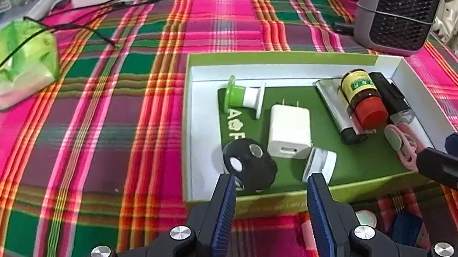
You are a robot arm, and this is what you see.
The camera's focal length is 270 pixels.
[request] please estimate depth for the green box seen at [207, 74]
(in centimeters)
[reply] About 25.4 centimeters
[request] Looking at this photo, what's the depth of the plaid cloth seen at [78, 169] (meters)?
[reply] About 0.176 meters
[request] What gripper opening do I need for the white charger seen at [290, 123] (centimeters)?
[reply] About 3.1 centimeters
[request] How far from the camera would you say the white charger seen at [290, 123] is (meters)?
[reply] About 0.210 meters
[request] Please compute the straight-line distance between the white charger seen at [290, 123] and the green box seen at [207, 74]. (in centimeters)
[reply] About 9.9 centimeters
